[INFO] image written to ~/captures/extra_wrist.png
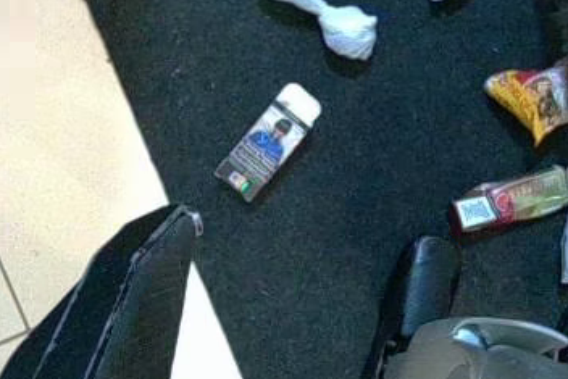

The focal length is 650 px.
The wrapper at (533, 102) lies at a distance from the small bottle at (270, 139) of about 10.6 inches.
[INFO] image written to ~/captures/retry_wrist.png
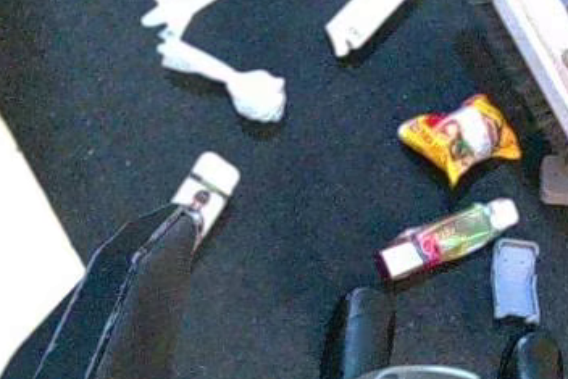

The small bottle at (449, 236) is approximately 1.8 inches in width.
